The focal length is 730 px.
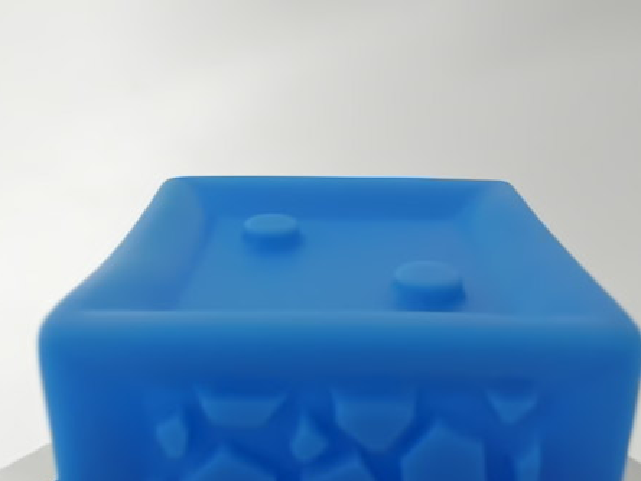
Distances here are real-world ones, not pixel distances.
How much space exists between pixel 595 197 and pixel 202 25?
15.0 centimetres

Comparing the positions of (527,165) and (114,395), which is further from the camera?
(527,165)

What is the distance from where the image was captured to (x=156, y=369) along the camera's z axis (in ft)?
0.231

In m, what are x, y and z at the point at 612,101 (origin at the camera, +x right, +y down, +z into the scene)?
(0.100, -0.048, 0.247)

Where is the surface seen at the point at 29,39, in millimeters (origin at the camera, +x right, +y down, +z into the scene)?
(-97, -67, 247)

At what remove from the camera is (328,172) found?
25.9 centimetres

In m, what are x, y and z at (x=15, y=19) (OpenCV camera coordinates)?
(-0.101, -0.073, 0.245)

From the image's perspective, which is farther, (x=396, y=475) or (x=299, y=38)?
(x=299, y=38)

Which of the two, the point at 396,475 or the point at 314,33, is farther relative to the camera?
the point at 314,33

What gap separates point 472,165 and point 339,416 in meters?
0.197

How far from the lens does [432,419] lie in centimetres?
7.2

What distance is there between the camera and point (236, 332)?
0.070m

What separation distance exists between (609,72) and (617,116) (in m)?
0.015

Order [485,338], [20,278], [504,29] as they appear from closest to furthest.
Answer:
[485,338] → [504,29] → [20,278]

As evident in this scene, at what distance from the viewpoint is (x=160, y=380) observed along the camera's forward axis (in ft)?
0.232

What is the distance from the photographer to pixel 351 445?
0.073 meters

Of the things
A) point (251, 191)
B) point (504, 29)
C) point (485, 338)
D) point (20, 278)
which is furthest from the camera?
point (20, 278)

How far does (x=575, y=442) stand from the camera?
7.4 centimetres

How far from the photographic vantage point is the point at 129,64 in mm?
249

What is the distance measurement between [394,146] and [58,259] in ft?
0.427

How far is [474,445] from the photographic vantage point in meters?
0.073

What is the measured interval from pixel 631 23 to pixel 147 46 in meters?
0.162

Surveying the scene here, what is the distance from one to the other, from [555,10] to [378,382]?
0.202 meters
